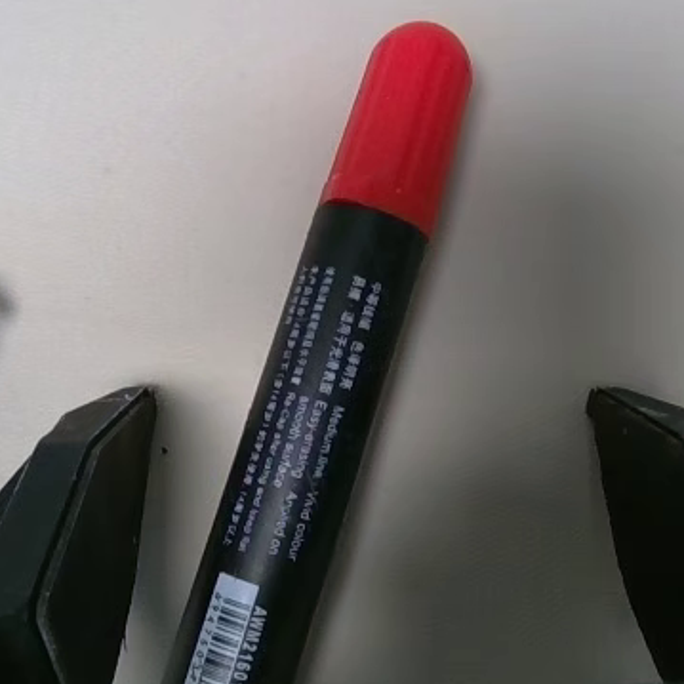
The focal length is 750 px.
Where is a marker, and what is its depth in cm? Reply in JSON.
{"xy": [340, 338], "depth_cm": 10.7}
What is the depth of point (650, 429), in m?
0.10
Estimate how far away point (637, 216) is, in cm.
12.6
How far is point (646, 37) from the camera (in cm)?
12.7
